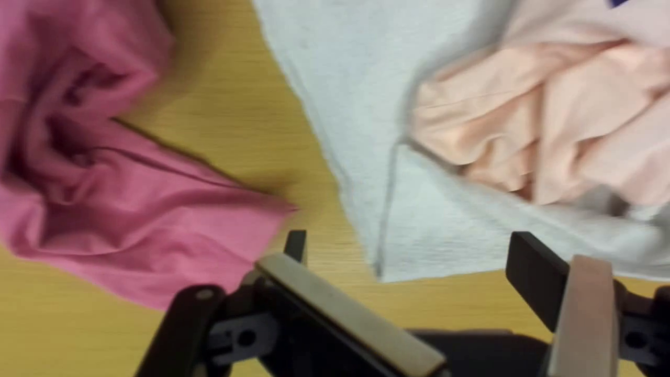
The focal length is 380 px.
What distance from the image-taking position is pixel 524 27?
25.3 cm

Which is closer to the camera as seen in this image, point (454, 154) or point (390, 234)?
point (454, 154)

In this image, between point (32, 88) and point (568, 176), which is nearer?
point (32, 88)

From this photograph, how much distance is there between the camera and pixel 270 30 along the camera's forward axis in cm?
26.7

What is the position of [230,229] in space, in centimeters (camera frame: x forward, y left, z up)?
(30.8, 8.5, -3.1)

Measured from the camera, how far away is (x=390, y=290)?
36.0 centimetres

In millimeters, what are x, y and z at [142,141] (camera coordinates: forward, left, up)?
(299, 150, 38)

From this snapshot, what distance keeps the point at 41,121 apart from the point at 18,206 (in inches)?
2.39

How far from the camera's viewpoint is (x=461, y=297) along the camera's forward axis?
0.358m

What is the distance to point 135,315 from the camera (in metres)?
0.379

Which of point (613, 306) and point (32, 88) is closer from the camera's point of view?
point (613, 306)

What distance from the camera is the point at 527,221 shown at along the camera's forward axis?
0.307 metres

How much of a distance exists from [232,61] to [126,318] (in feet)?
0.910

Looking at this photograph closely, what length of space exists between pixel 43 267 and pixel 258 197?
221 mm

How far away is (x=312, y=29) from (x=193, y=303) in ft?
0.722

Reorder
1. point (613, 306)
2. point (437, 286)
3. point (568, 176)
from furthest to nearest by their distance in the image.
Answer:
point (437, 286)
point (568, 176)
point (613, 306)

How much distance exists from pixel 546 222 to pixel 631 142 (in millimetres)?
80

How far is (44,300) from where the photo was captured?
373mm

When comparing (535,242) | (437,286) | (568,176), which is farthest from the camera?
(437,286)

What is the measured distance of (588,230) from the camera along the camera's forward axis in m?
0.305

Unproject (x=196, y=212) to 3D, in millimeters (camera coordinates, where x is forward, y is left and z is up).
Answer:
(306, 111, -18)

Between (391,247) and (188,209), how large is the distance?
171 millimetres

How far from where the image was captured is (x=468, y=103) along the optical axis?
0.266 metres
